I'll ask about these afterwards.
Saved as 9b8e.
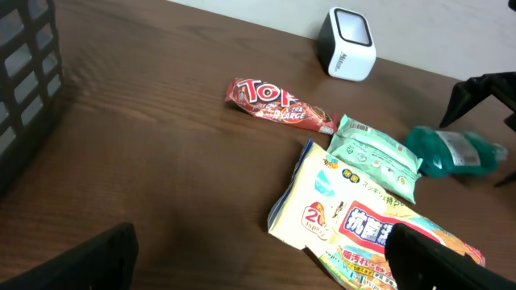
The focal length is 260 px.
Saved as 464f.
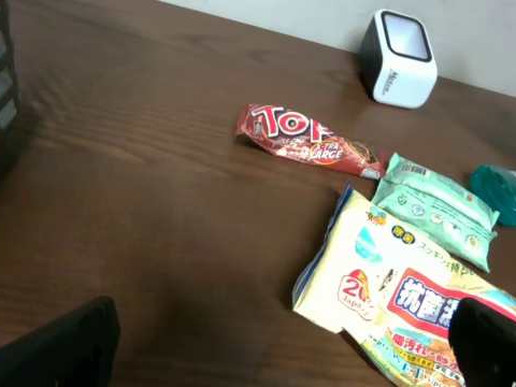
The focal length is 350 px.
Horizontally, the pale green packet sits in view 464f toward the right.
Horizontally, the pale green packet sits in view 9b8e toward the right.
